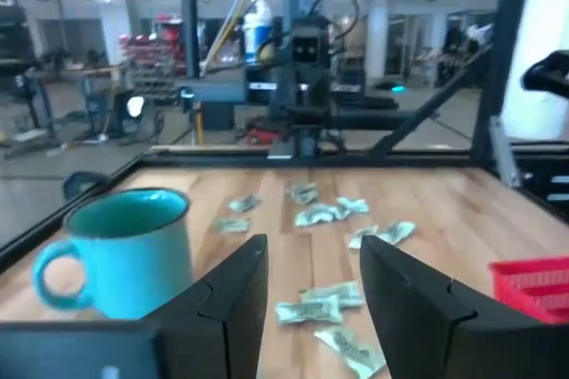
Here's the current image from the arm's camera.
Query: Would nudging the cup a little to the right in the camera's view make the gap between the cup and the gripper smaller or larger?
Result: Smaller.
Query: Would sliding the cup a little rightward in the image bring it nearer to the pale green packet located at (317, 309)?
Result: Yes.
